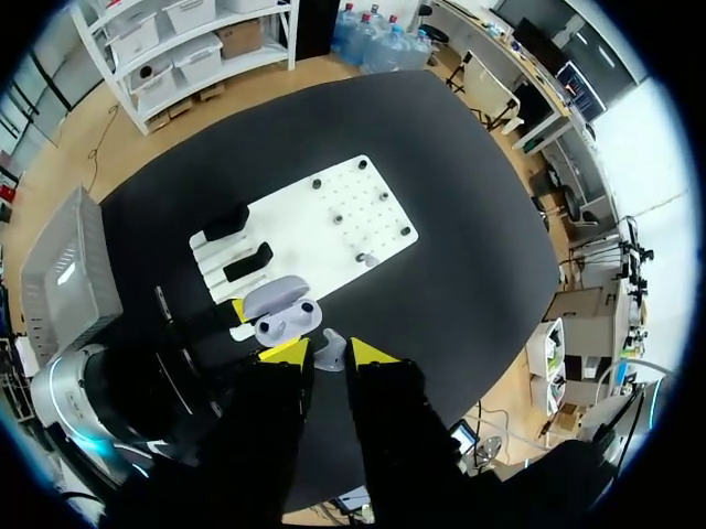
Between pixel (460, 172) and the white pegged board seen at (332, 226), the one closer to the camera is the white pegged board seen at (332, 226).
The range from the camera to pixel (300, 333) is 15.3 centimeters.
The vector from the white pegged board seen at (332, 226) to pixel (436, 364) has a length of 26.1 centimeters.
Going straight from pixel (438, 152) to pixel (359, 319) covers 33.3 centimeters.
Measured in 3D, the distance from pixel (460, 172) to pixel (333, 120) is 25.4 centimeters.
